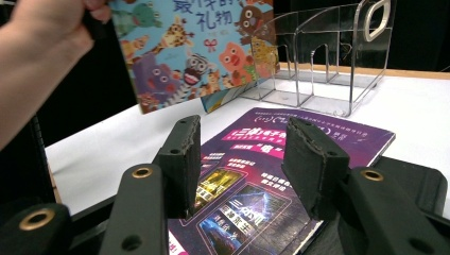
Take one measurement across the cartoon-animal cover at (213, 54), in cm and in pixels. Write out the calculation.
True size ≈ 26.6 cm
Edges: (123, 56), (277, 54)
Size in pixels = √((277 − 123)² + (56 − 54)²) = 154 px
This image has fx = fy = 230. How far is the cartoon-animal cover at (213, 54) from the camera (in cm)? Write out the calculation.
Depth = focal length × true size ÷ size in pixels = 230 × 26.6 ÷ 154 = 39.7 cm
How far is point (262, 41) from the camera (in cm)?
40.7
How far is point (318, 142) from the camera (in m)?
0.082
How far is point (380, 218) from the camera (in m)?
0.054
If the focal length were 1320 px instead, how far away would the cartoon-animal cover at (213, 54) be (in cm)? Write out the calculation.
Depth = focal length × true size ÷ size in pixels = 1320 × 26.6 ÷ 154 = 228.0 cm
